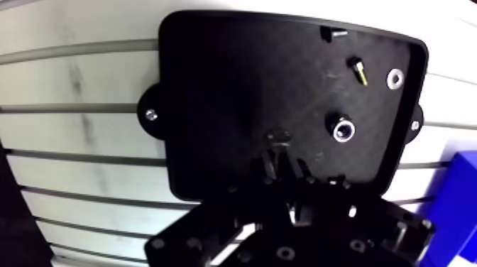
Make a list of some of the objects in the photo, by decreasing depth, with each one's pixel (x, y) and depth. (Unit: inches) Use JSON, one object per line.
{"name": "black plastic tray", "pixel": [347, 96], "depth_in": 7.7}
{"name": "metal washer", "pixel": [395, 73], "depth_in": 7.2}
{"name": "brass screw", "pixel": [358, 67], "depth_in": 6.9}
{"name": "black bolt", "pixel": [327, 33], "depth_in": 6.6}

